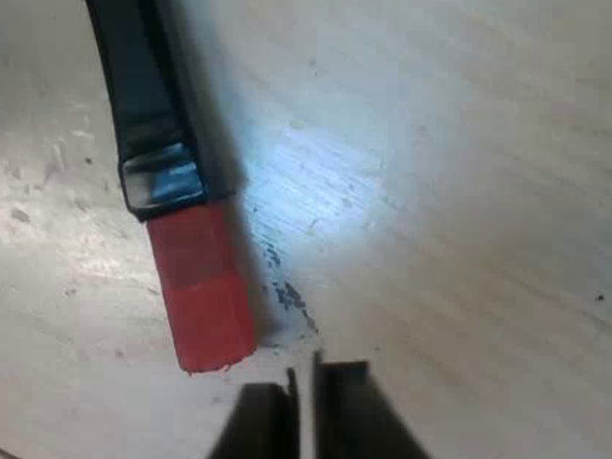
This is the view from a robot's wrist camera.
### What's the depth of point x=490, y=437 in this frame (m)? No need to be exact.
0.27 metres.

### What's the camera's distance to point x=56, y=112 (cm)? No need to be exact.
29 centimetres.

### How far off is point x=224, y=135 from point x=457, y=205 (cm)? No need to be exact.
7 centimetres.

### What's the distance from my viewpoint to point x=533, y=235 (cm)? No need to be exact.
27 centimetres.

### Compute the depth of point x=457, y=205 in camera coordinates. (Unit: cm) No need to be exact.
27 centimetres.

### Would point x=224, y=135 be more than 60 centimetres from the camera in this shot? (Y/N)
N.

